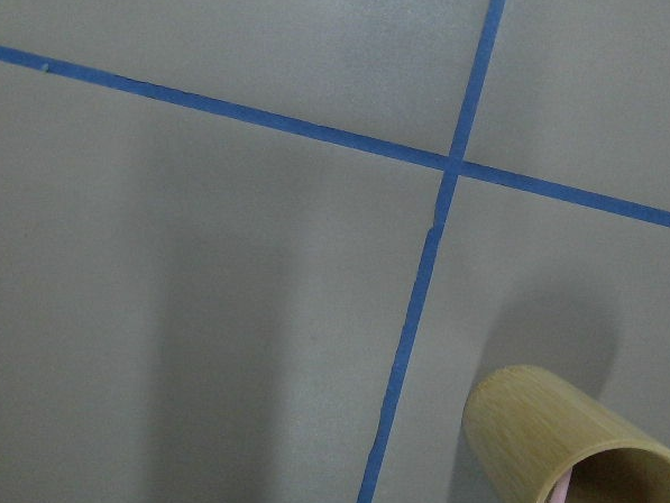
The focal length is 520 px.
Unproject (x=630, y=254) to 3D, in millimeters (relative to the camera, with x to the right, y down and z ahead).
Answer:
(200, 2, 354)

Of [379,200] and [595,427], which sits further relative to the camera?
[379,200]

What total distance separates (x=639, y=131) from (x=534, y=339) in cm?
15.6

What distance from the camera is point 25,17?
34.9 centimetres

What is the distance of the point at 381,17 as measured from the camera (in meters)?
0.347

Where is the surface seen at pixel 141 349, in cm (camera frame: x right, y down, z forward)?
(-13.5, 6.8, 36.1)

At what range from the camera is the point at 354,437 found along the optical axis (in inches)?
14.28

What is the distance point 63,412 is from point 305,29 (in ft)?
1.031

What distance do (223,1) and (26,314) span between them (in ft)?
0.839

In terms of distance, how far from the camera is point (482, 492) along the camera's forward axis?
0.364 m

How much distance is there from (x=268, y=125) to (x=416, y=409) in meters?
0.220

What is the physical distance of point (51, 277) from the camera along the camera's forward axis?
35.9 centimetres

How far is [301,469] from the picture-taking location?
14.34 inches

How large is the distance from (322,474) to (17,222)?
10.84 inches

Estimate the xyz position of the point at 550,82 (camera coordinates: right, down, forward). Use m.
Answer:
(0.144, -0.113, 0.348)

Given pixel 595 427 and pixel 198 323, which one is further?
pixel 198 323

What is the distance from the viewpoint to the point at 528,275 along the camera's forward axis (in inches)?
13.98

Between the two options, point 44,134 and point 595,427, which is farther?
point 44,134

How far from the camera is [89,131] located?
35.3cm

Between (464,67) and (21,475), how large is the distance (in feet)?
1.376

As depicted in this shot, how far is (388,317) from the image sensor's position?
35.8 cm
